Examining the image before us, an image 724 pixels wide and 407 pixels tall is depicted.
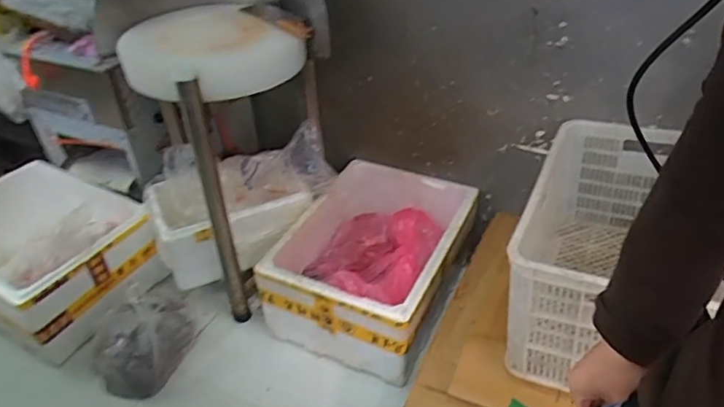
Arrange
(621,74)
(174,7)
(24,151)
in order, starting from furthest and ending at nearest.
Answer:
(24,151) → (174,7) → (621,74)

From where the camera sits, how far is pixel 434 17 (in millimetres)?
1598

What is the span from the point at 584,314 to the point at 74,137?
5.491ft

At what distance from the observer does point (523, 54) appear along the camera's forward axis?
143.2 cm

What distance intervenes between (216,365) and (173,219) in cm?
42.9

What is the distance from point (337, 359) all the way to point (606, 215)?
0.851 m

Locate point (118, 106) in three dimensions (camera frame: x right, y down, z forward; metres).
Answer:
(-0.736, -0.293, 1.669)

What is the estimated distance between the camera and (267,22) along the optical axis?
147.1 cm

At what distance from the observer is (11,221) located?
1822 millimetres

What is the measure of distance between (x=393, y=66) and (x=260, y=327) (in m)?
0.894

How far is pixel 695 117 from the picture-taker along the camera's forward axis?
400mm

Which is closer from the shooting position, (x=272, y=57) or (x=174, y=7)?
(x=272, y=57)

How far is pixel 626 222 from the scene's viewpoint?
148.6cm

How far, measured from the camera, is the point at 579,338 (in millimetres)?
1011

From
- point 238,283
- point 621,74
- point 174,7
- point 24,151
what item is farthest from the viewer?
point 24,151

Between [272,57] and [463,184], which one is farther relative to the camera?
[463,184]

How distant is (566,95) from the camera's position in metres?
1.416

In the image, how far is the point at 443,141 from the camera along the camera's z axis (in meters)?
1.678

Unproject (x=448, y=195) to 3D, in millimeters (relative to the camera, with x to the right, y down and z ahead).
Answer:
(279, -27, 1738)

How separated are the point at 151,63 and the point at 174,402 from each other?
871 mm

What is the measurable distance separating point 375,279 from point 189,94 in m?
0.765

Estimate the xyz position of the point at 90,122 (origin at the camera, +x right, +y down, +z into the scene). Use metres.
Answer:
(-0.858, -0.255, 1.744)

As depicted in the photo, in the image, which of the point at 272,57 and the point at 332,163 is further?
the point at 332,163
